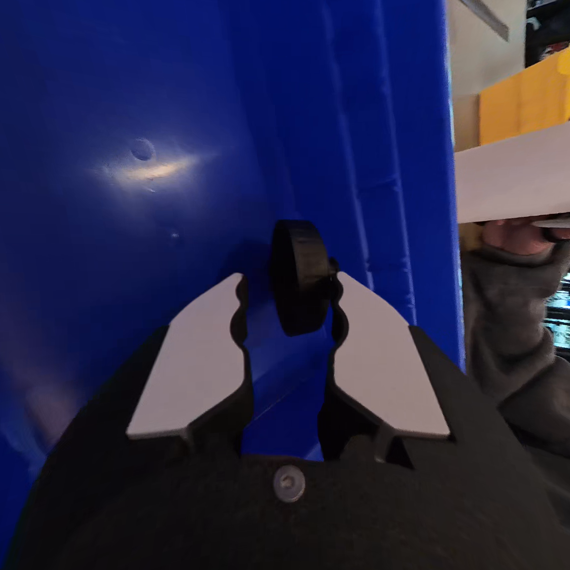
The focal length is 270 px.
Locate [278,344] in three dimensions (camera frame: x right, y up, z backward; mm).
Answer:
(-4, -44, -197)

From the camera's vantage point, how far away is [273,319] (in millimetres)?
192

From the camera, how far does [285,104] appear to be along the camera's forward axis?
0.17m

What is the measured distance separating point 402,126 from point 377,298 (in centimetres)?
9.2

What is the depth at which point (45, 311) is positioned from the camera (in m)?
0.12

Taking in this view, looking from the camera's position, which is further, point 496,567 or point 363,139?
point 363,139

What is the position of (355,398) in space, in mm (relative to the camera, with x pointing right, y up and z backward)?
(18, -29, -66)

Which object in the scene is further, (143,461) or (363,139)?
(363,139)

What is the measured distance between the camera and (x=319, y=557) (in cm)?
3.9

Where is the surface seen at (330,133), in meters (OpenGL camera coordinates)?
(0.027, 0.089, -0.161)

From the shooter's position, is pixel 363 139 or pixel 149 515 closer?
pixel 149 515

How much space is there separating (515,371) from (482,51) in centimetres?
50.4

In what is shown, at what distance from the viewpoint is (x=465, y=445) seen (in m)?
0.06

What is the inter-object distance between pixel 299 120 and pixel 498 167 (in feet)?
0.64

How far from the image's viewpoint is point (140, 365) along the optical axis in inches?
3.05

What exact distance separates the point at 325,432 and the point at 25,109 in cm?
21.0

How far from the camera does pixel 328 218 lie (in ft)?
0.60

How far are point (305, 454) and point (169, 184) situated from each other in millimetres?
168

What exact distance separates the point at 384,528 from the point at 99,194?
153 mm

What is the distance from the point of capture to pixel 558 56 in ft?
1.15

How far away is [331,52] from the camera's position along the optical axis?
0.15 metres
